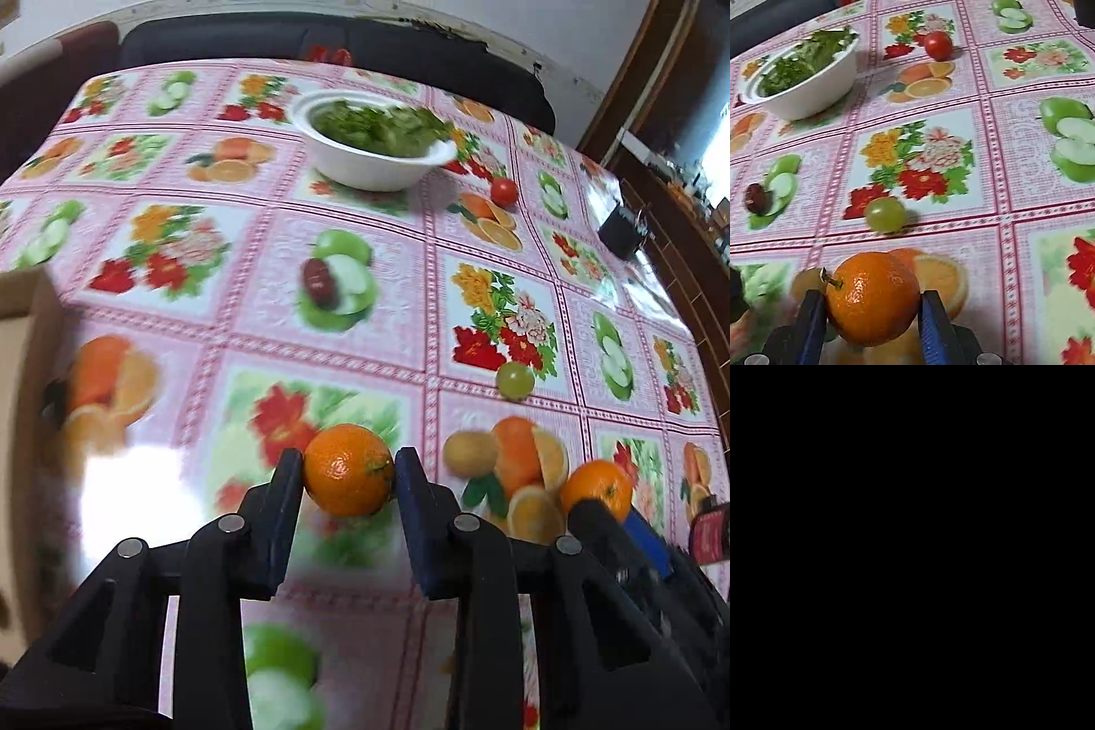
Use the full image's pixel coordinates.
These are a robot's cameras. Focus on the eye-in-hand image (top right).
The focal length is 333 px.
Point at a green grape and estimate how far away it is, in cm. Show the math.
Pixel: (885, 214)
Endpoints: (865, 215), (907, 215)
Size in pixels = 907 - 865 = 42 px
Real size ≈ 2.6 cm
Depth = focal length · real size / size in pixels = 333 · 2.6 / 42 = 20.6 cm
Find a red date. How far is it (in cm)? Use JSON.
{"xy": [754, 197], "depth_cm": 27.2}
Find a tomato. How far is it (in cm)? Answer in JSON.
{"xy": [938, 46], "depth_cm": 31.7}
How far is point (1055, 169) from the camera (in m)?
0.182
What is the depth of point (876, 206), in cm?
20.1
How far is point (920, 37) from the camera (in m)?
0.373
